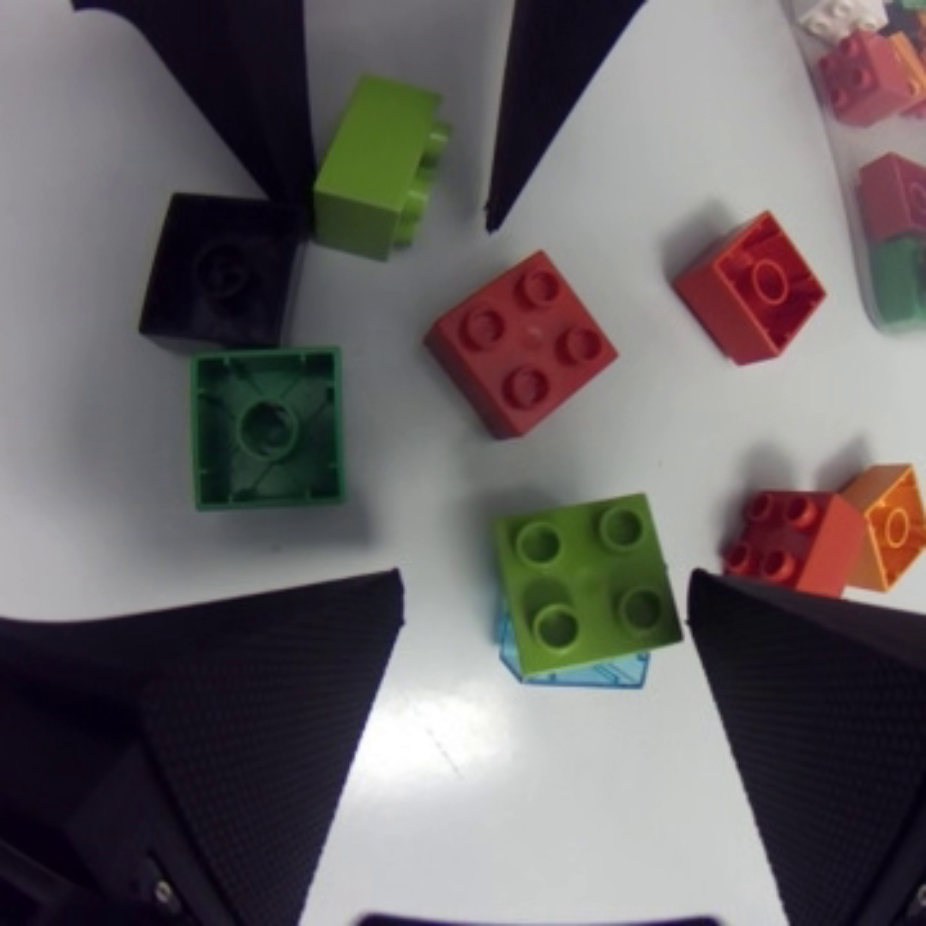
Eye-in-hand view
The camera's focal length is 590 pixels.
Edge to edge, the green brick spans 0.031 m.
